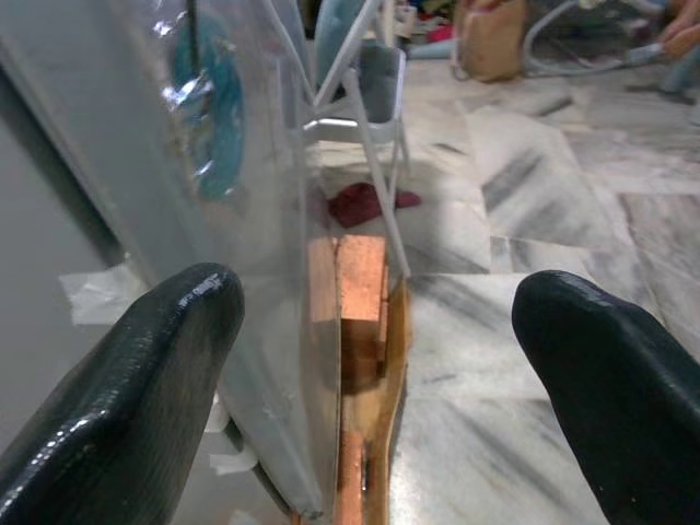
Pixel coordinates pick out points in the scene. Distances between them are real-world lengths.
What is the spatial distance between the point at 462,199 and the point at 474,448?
692 mm

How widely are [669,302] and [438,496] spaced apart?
0.680 metres

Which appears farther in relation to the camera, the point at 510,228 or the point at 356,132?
the point at 510,228

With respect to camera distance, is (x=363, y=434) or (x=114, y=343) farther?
(x=363, y=434)

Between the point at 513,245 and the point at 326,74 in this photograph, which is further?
the point at 513,245

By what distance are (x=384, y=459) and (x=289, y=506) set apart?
280 mm

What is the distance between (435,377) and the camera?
2.922ft

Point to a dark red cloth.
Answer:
[366, 200]

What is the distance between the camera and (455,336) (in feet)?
3.121

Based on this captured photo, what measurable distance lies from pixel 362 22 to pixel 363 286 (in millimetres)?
425

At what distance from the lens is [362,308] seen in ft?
2.535

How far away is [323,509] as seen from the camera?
1.707 feet

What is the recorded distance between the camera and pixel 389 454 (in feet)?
2.618

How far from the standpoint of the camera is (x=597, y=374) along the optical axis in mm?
74

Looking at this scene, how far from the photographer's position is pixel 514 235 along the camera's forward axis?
45.20 inches

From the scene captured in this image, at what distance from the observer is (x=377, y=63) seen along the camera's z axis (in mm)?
971

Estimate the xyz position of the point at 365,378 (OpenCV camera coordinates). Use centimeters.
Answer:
(2.4, 22.8, 86.9)

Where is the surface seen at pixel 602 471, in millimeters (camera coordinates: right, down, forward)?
(42, 35, 75)
